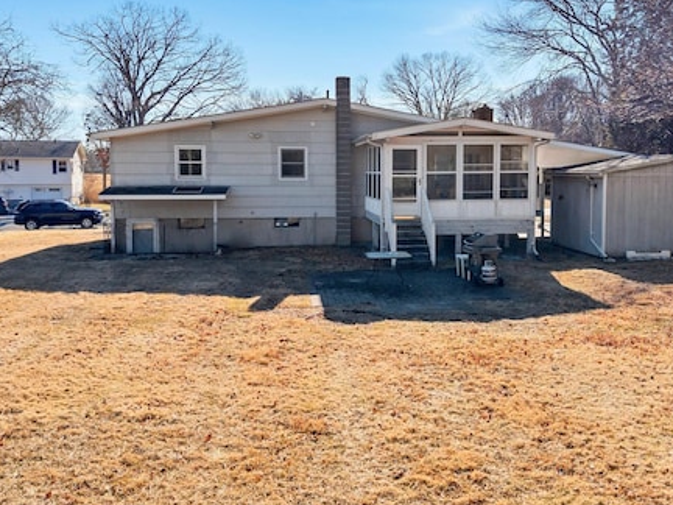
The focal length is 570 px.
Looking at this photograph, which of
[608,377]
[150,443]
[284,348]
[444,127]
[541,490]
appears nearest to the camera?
[541,490]

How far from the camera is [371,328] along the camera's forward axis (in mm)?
8654

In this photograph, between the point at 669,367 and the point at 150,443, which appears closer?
the point at 150,443

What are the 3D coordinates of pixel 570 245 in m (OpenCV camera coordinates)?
(7.01, -0.22, 16.63)

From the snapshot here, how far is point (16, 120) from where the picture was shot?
955 inches

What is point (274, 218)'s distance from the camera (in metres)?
17.0

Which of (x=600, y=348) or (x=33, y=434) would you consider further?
(x=600, y=348)

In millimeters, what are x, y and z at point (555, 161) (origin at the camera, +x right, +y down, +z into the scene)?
(7187, -2993, 18090)

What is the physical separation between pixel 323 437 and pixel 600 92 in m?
26.5

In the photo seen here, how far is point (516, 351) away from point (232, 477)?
4241mm

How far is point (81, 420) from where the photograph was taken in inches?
220

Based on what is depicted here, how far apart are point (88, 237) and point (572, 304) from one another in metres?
17.6

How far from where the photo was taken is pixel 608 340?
7.74 m

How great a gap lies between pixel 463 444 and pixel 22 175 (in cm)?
4927

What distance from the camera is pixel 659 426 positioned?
5145 millimetres

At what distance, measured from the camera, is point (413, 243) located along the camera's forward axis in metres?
14.6

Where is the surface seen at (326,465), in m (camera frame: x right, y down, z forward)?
(-0.07, 1.68, 4.68)

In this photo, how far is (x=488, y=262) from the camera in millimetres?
11318

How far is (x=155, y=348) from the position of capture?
778cm

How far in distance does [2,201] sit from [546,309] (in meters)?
34.3

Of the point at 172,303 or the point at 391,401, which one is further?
the point at 172,303

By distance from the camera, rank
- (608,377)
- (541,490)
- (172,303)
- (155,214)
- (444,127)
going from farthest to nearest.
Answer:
(155,214) > (444,127) > (172,303) > (608,377) > (541,490)

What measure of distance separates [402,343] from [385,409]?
85.9 inches
